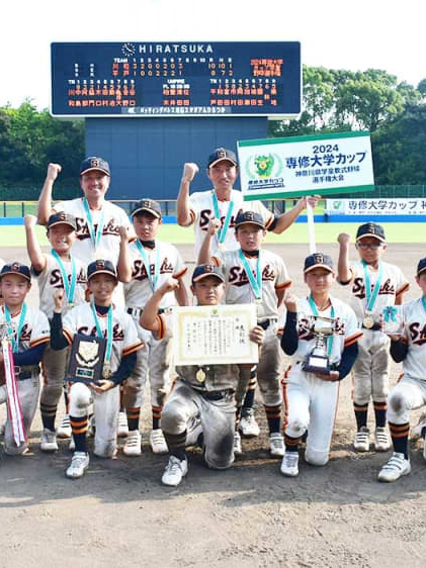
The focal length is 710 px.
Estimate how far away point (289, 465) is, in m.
6.39
